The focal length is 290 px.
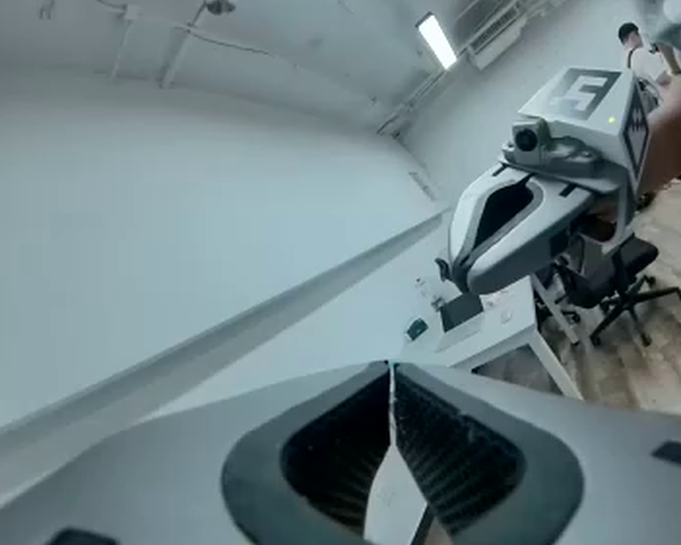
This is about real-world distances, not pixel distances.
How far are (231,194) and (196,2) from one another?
1.259m

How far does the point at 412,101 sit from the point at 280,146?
2342mm

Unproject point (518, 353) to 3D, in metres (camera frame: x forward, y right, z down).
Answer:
(2.032, 1.352, 0.687)

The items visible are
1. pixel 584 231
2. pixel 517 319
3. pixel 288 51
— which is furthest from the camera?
pixel 288 51

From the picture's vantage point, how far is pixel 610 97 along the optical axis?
0.122 metres

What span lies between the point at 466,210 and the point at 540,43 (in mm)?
4471

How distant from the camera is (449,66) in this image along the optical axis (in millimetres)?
2651

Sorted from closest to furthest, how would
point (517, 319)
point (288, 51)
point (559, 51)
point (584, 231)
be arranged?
point (584, 231) → point (517, 319) → point (288, 51) → point (559, 51)

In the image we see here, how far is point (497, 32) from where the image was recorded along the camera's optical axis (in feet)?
8.506

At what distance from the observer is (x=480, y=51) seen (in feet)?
9.189

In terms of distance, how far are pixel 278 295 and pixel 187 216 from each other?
549 millimetres

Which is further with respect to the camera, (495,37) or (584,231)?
(495,37)

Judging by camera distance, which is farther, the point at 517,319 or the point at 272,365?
the point at 272,365

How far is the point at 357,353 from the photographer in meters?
1.677

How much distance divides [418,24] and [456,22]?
1.233 meters

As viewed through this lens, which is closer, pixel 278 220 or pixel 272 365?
pixel 272 365

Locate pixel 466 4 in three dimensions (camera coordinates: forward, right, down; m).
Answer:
(2.287, 1.366, -3.063)

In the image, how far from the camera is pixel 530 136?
0.176 m

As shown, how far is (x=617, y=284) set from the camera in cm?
116.8

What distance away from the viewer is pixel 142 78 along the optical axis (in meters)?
1.466

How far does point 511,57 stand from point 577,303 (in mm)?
3525

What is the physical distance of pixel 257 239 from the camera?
4.823ft

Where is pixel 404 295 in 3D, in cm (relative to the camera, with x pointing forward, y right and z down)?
(225.3, 49.0, 18.9)
